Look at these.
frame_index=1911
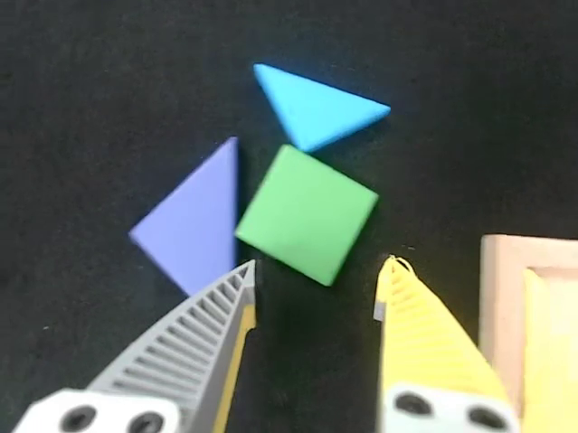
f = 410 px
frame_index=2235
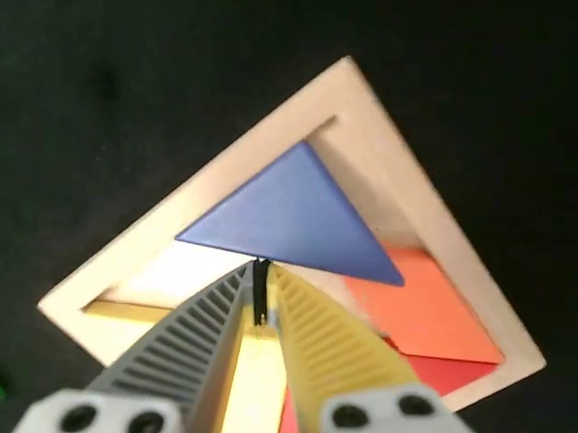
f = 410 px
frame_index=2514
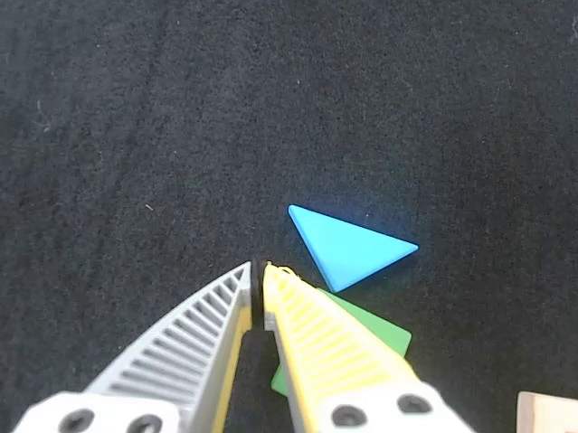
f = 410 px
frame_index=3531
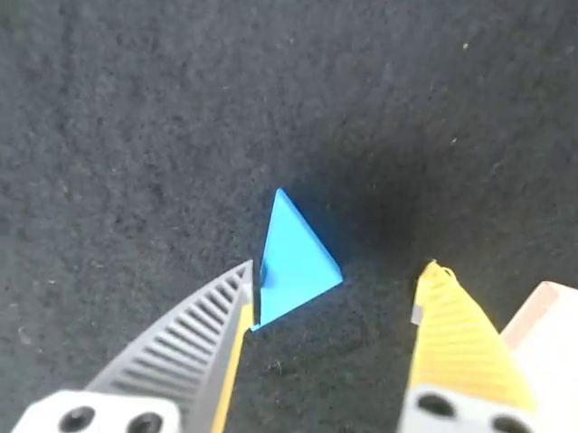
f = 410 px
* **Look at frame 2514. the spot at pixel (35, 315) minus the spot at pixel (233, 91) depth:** -0.9 inches.
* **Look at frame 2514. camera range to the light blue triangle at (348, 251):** 5.6 inches.
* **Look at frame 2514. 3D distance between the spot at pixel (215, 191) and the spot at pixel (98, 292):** 2.1 inches.
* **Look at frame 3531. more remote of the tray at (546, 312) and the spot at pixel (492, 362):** The tray at (546, 312).
